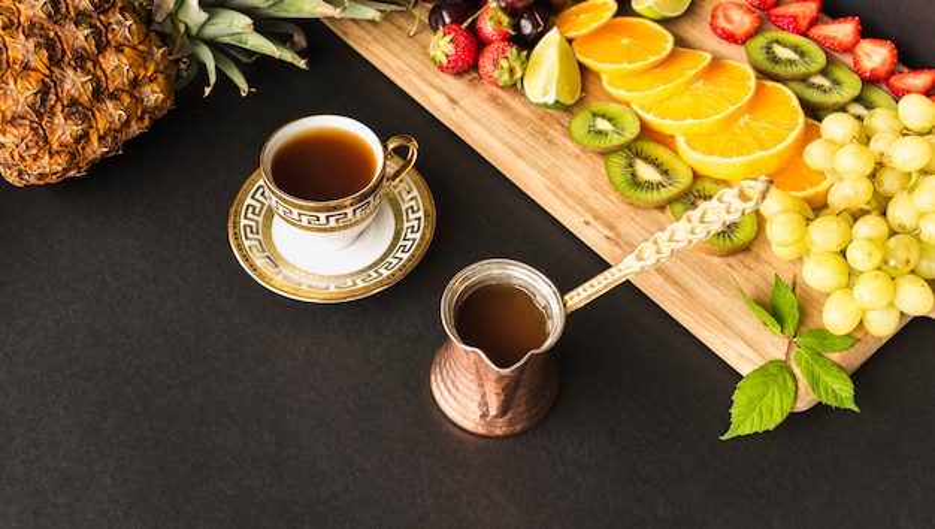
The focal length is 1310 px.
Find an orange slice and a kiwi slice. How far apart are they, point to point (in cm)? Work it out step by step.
Orange slice: at (750, 138), depth ≈ 75.4 cm
Kiwi slice: at (729, 232), depth ≈ 74.1 cm
Gap in the image plane ≈ 5.6 cm
Depth gap = 75.4 − 74.1 = 1.3 cm
Distance = √(gap in the image plane² + depth gap²) = √(5.6² + 1.3²) = 5.7 cm
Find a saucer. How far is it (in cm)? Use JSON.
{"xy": [338, 265], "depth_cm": 72.7}
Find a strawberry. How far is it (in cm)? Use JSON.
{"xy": [837, 33], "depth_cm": 82.1}
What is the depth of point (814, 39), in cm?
83.2
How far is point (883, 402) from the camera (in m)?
0.714
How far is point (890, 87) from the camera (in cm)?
80.4
